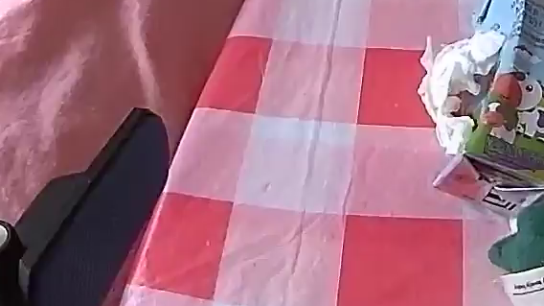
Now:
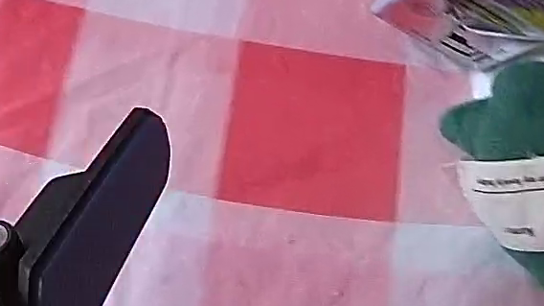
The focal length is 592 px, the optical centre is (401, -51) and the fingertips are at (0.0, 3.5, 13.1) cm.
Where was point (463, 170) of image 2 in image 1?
[505, 282]
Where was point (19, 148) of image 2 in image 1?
[192, 295]
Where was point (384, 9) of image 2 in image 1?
[439, 183]
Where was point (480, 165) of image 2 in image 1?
[514, 276]
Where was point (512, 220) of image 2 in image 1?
out of view
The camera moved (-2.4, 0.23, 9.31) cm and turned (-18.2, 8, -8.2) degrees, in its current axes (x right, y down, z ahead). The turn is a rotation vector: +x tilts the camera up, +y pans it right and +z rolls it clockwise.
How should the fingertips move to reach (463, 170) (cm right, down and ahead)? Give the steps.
In image 1: (505, 282)
Lens distortion: too large to triangulate
Estimated depth ≈ 17.1 cm
Right of the camera ≈ 1.9 cm
Down from the camera ≈ 6.8 cm
Offset = (right, down, depth) − fingertips = (1.9, 6.8, 17.1) − (0.0, 3.5, 13.1) = (1.9, 3.3, 4.0) cm
Between the fingers? no
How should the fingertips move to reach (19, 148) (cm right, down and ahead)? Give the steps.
In image 1: (192, 295)
Lens distortion: too large to triangulate
Estimated depth ≈ 15.5 cm
Right of the camera ≈ -12.4 cm
Down from the camera ≈ 6.5 cm
Offset = (right, down, depth) − fingertips = (-12.4, 6.5, 15.5) − (0.0, 3.5, 13.1) = (-12.4, 3.0, 2.4) cm
Between the fingers? no
